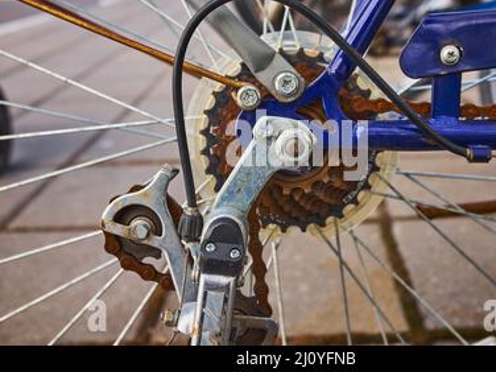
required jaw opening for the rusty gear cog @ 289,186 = 114 millimetres
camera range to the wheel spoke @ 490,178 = 740 millimetres
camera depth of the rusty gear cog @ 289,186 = 657 millimetres
